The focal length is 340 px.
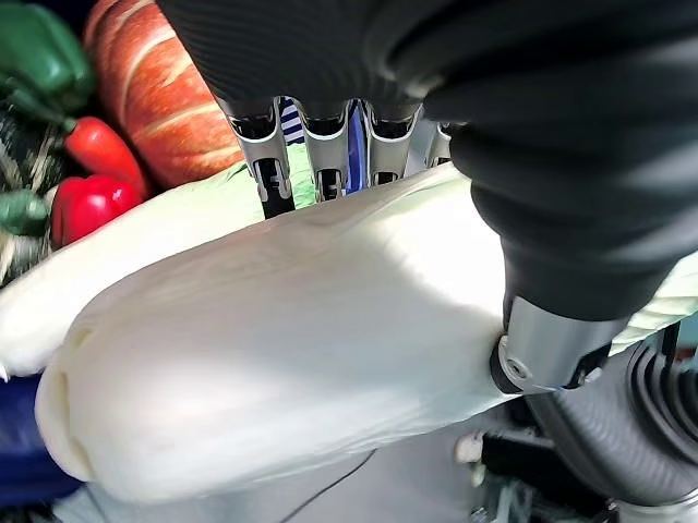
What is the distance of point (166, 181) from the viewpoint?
1.153 ft

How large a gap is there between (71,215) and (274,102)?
0.293 metres

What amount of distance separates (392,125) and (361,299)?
60 mm

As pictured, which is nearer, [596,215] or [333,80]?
[596,215]

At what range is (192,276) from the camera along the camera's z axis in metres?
0.112

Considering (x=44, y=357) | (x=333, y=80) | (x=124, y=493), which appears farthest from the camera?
(x=44, y=357)

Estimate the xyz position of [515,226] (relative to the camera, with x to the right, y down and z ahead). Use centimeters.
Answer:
(2.7, -0.9, 5.8)

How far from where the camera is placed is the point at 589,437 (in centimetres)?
16.2

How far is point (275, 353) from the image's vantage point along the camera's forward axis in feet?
0.306

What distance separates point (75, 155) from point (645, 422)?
441mm

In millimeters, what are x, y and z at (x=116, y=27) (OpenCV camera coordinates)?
(-201, -213, 285)

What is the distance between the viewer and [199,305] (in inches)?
3.90

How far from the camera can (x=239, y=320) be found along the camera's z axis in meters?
0.095

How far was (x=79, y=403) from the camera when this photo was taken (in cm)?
8.8

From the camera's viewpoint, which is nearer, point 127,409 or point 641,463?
point 127,409

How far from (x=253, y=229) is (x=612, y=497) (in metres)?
0.208

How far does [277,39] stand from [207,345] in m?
0.072

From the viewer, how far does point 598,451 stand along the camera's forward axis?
16.1 cm

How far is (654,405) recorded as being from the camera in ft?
0.516

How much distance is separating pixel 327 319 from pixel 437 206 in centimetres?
5.1

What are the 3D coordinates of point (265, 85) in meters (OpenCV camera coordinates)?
(-0.020, -0.043, 0.075)

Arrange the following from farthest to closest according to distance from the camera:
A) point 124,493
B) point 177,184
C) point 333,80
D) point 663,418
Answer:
point 177,184, point 663,418, point 124,493, point 333,80

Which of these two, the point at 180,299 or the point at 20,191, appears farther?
the point at 20,191
